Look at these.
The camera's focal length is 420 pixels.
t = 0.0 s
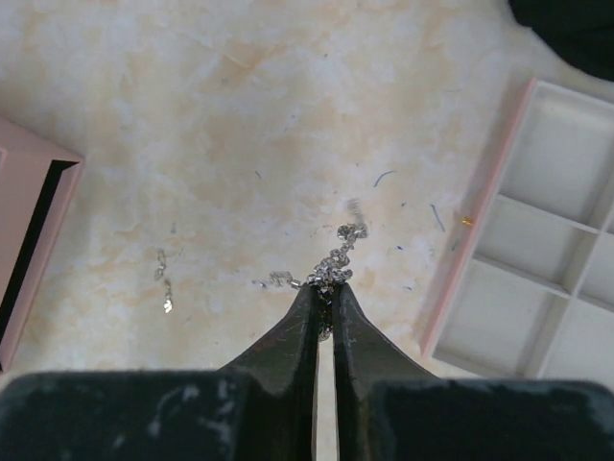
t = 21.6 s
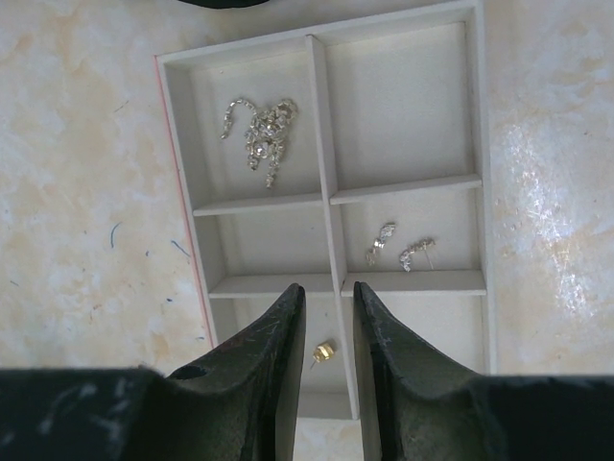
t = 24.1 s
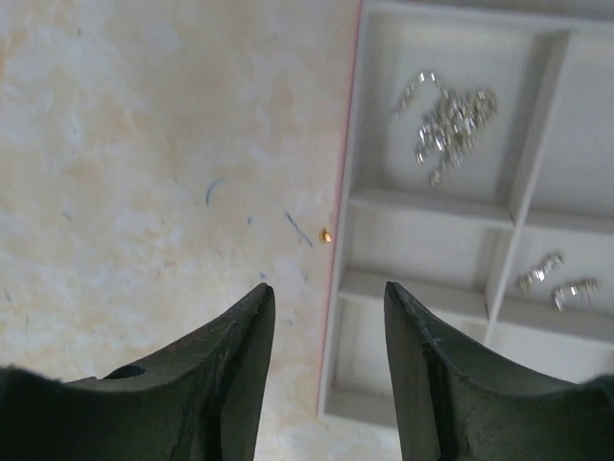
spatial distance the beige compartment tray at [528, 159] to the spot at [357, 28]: 100 millimetres
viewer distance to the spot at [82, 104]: 245 millimetres
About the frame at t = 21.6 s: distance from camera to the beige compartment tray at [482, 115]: 186 millimetres
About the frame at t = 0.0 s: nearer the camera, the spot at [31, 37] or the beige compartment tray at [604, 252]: the beige compartment tray at [604, 252]
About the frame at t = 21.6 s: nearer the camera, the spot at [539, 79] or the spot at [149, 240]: the spot at [539, 79]
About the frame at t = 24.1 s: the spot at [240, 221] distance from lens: 246 millimetres
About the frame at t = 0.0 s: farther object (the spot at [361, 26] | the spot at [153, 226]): the spot at [153, 226]
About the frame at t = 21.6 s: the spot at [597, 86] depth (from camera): 193 millimetres
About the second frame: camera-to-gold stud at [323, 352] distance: 267 millimetres
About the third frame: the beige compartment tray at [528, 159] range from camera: 181 millimetres
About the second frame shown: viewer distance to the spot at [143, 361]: 314 millimetres
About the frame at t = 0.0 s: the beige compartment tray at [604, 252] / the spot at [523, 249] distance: 61 millimetres
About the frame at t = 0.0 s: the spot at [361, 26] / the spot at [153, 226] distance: 245 millimetres
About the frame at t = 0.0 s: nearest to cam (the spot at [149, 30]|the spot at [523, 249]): the spot at [523, 249]
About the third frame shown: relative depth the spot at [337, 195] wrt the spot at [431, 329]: 129 millimetres
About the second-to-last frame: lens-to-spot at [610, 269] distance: 209 millimetres
